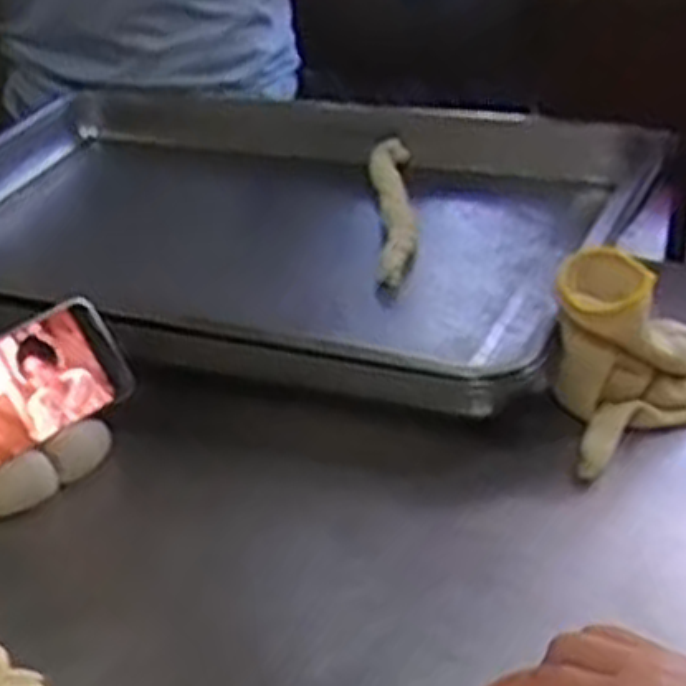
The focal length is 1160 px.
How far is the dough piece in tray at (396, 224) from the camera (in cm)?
95.2
